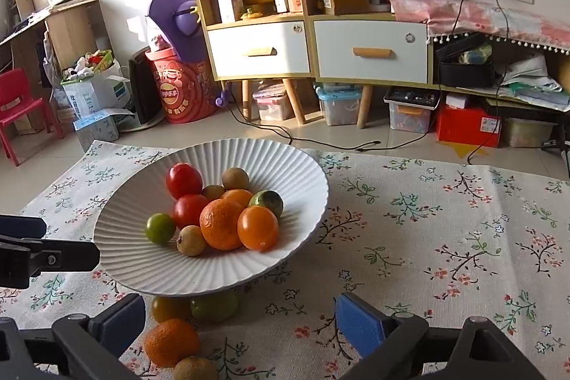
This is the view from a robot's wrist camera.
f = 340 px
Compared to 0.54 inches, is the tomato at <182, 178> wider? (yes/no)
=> Yes.
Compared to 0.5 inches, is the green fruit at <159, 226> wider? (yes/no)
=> Yes.
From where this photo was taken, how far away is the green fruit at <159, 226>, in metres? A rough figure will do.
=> It's 0.29 metres away.
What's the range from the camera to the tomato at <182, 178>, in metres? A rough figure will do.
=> Looks like 0.31 metres.
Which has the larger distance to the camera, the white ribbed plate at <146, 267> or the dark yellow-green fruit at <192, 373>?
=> I think the white ribbed plate.
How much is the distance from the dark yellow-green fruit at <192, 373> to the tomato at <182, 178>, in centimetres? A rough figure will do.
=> I'd say 18 centimetres.
